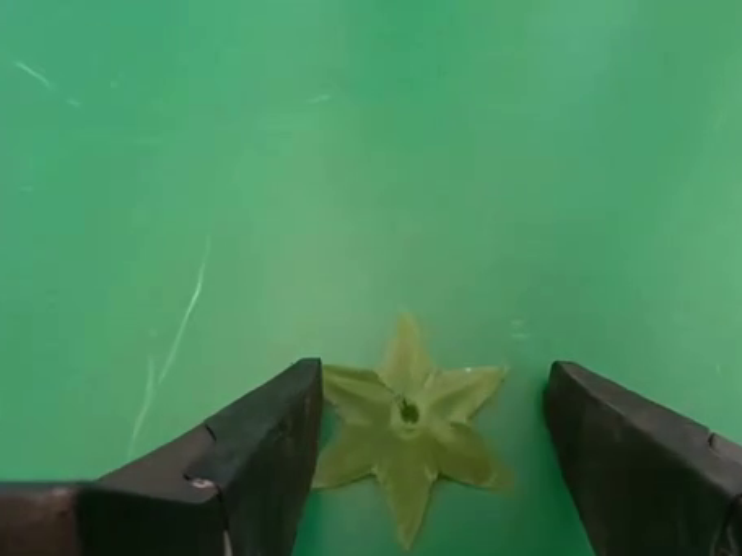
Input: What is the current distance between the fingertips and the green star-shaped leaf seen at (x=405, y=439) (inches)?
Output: Approximately 0.4 in.
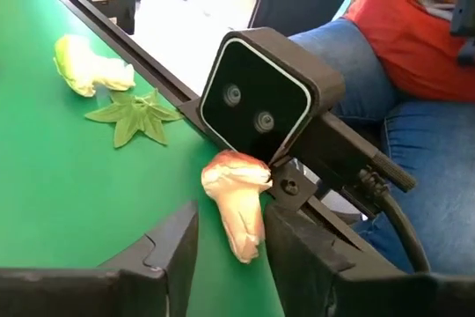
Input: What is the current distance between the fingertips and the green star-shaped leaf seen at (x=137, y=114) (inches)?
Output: Approximately 2.7 in.
